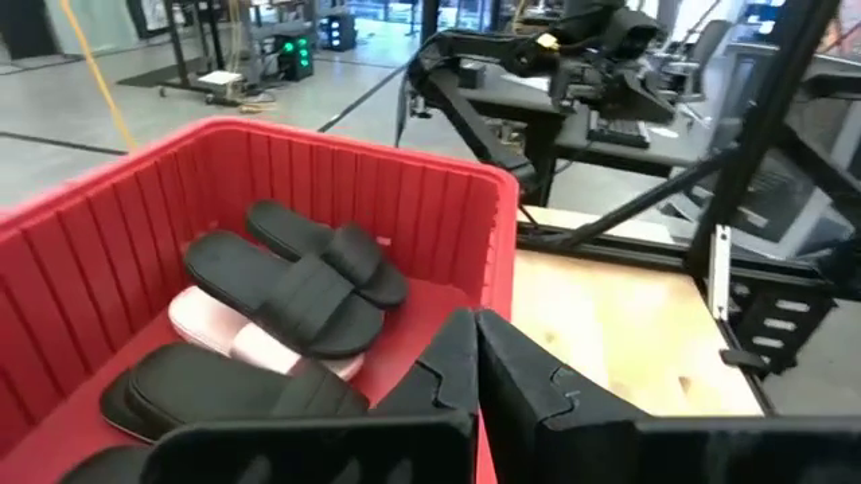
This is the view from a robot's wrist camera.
open gripper how much for the black slide at (293, 296)? No need to be exact. Answer: 0.09 m
Tell me which of the black slide at (293, 296) and the black flip-flop at (186, 385) is more distant from the lens. Answer: The black slide
Please report the distance between the lens and the red bin at (94, 242). No need to be exact. Answer: 0.45 m
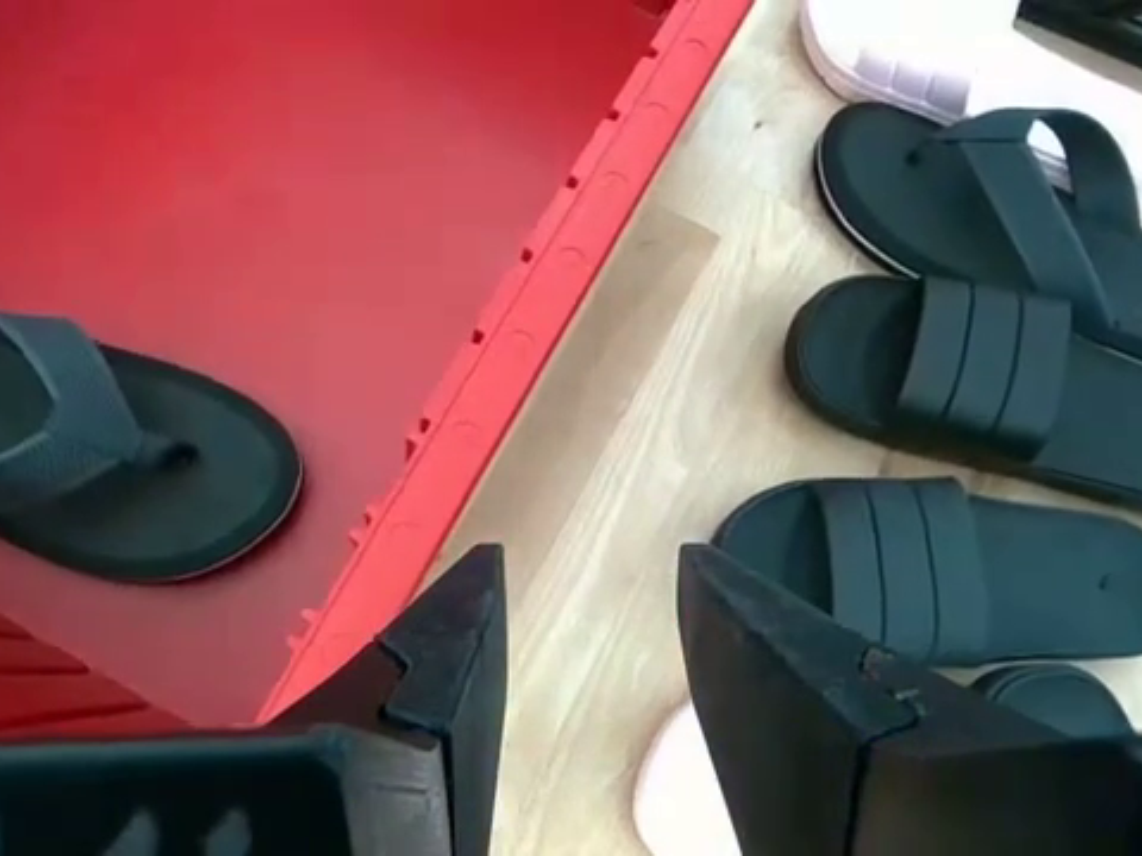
open gripper how much for the strap at (981, 391)? No need to be exact. Answer: 0.07 m
Tell me which of the black slide at (943, 364) and the black flip-flop at (51, 436) is more distant from the lens. Answer: The black slide
Please report the distance between the lens and the strap at (981, 391). No need to be exact. Answer: 0.39 m
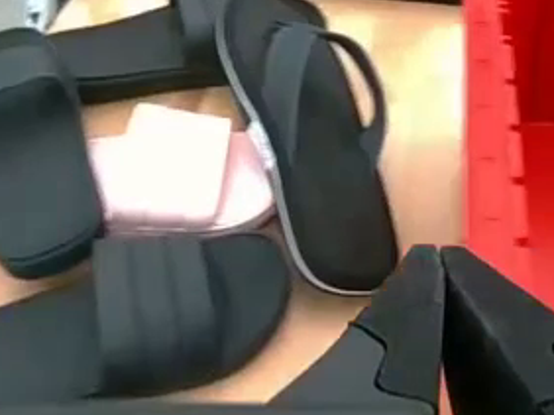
Tell me which of the strap at (156, 297) and the pink slide at (181, 176) is more distant from the lens. Answer: The pink slide
Please report the distance between the lens and the black slide at (142, 333). No need to be exact. Answer: 0.37 m
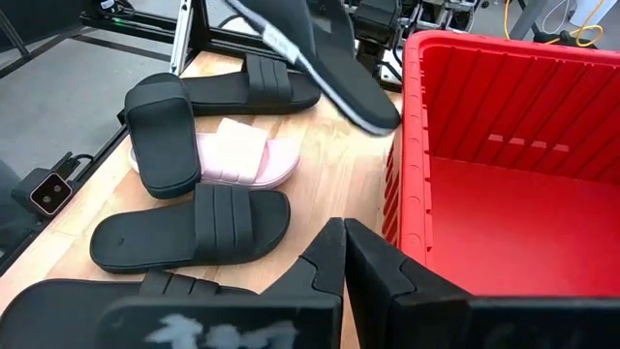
Tell me which of the pink slide at (248, 160) and the strap at (267, 72) is more distant from the lens. Answer: The strap
Please report the distance between the lens and the black slide at (220, 229). No need to be exact. Answer: 0.36 m
